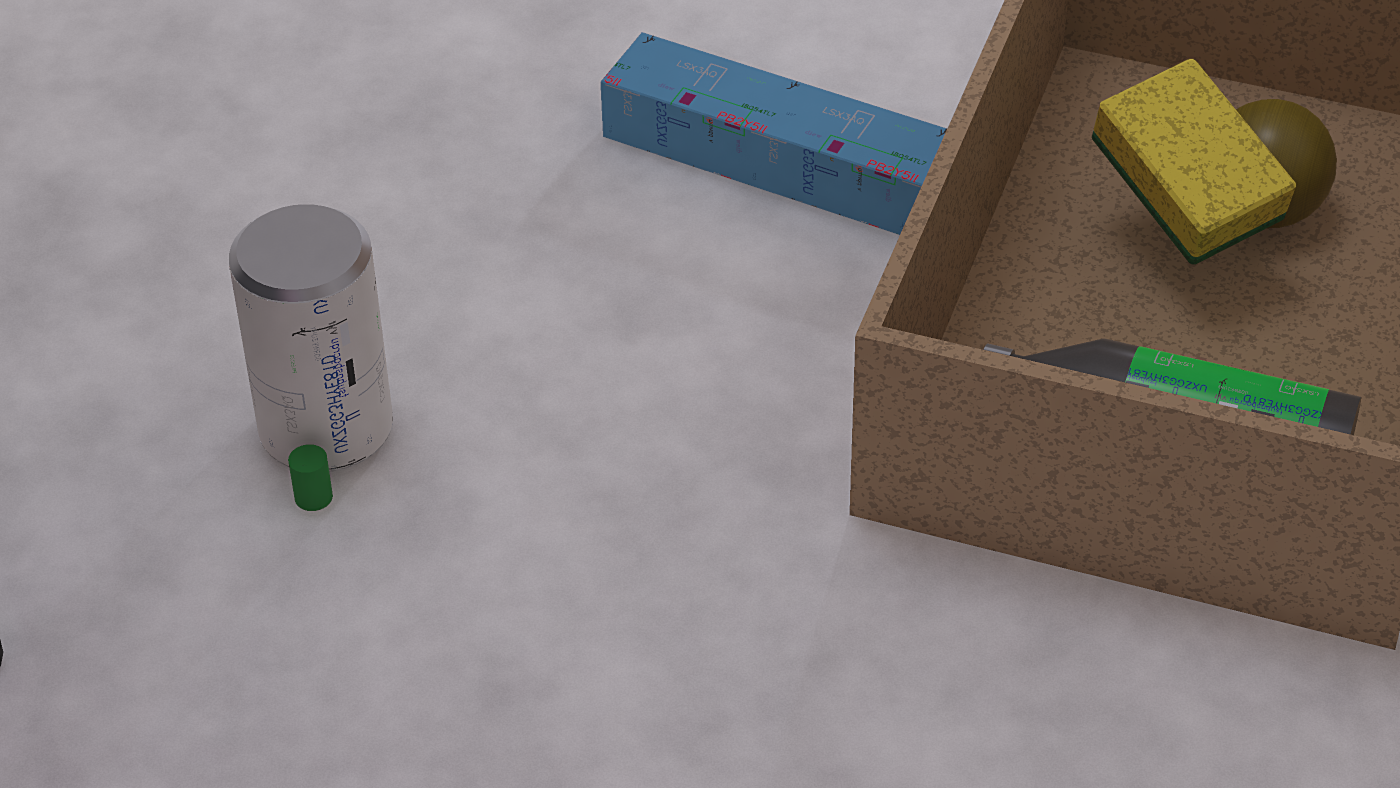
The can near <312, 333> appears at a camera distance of 1.37 m.
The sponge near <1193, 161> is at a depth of 1.47 m.
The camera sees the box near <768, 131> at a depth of 1.56 m.
